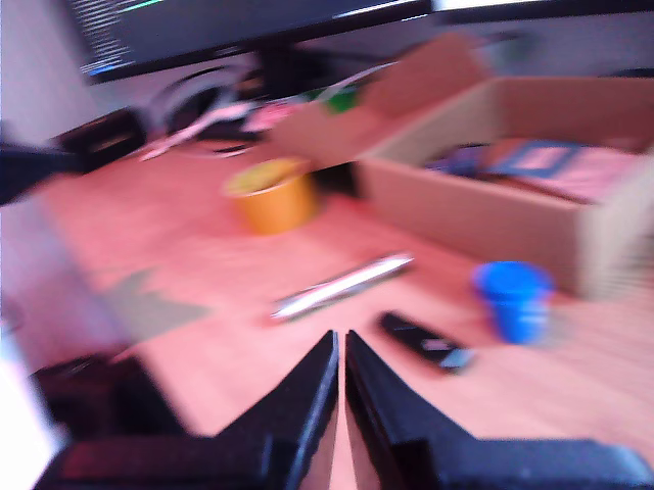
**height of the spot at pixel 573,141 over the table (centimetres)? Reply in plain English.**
Its height is 0 cm.

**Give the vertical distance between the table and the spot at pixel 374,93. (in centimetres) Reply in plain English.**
Its height is 4 cm.

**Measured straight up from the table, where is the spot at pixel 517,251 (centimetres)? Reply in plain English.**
It's 2 cm up.

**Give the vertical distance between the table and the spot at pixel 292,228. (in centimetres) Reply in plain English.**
Its height is 0 cm.

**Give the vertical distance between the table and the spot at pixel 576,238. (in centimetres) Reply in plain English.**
It's 5 cm up.

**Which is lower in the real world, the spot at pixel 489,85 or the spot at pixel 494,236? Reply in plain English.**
The spot at pixel 494,236 is lower.

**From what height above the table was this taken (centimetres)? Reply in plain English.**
The camera is at 23 cm.

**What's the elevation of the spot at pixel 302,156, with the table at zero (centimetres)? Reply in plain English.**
Its height is 5 cm.

